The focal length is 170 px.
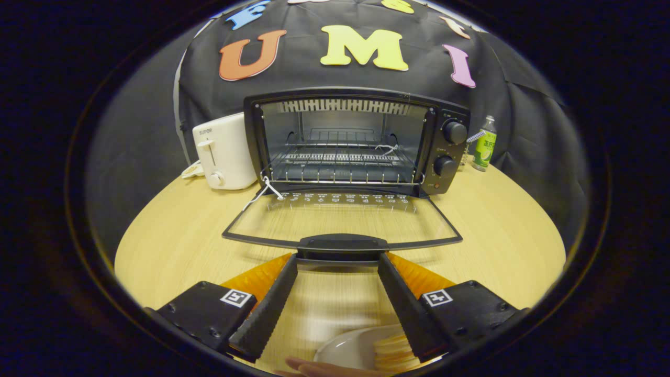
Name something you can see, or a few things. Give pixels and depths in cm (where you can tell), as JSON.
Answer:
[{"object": "green bottle", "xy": [484, 144]}, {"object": "oven door", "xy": [343, 222], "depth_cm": 23.9}, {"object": "white plate", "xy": [348, 348]}, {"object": "wire rack", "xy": [343, 167]}, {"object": "white toaster", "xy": [222, 151], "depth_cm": 23.9}, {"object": "black oven", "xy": [356, 141], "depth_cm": 42.6}]

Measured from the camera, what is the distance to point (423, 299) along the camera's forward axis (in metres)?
0.064

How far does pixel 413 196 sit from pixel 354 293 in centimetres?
20.3

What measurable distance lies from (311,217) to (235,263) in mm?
132

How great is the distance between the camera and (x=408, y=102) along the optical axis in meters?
0.174

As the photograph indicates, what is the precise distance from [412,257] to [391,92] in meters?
0.233

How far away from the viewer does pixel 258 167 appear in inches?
9.48

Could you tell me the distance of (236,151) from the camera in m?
0.247

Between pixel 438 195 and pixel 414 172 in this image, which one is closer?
pixel 414 172

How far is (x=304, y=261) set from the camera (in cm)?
14.5

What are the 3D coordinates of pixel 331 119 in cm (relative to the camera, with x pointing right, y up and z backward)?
(-1.9, 22.4, -40.2)

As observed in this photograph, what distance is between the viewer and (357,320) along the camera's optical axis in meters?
0.117

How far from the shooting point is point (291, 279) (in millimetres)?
120

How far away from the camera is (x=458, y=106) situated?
0.544 ft

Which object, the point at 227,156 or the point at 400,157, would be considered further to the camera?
the point at 400,157

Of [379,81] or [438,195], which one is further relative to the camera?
[379,81]

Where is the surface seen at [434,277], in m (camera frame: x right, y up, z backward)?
(0.066, -0.064, -0.091)

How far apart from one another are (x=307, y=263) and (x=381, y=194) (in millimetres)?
198
